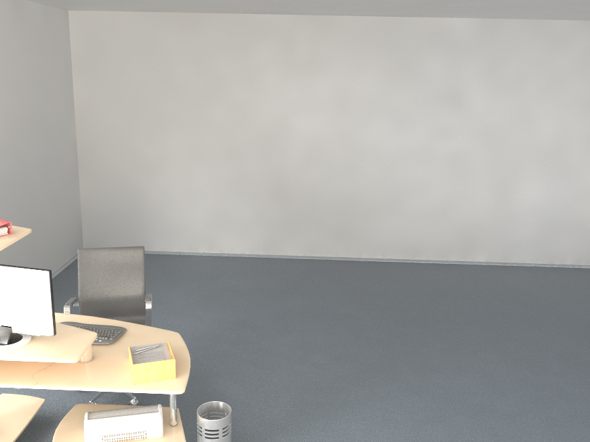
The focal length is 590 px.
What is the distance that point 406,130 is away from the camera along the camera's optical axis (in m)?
7.27

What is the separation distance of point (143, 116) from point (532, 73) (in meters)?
4.70

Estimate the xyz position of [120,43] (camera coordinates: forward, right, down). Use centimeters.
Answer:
(707, -209, -212)

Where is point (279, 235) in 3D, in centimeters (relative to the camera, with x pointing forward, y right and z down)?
(763, -19, 19)

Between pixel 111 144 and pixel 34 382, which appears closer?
pixel 34 382

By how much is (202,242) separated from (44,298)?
14.9 ft

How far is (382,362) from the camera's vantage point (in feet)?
16.5

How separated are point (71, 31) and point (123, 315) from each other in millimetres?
4173

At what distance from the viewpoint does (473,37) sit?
22.9 ft

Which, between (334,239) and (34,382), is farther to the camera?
(334,239)

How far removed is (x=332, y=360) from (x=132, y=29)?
15.1 ft

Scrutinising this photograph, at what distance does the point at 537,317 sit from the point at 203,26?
491 centimetres

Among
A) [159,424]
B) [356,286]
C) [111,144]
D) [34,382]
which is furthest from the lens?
[111,144]

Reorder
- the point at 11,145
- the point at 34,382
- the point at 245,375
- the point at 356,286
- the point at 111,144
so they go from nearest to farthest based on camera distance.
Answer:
the point at 34,382 < the point at 245,375 < the point at 11,145 < the point at 356,286 < the point at 111,144

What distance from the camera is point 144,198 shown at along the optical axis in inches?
297

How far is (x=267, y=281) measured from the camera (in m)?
6.82

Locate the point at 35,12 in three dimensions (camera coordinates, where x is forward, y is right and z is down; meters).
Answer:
(6.15, -2.71, -2.18)

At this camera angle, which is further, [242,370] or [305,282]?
[305,282]

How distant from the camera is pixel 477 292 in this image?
669cm

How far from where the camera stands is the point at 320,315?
19.5 ft

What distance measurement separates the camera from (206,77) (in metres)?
7.16

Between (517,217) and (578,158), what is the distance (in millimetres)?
1004

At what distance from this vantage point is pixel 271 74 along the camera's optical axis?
713cm
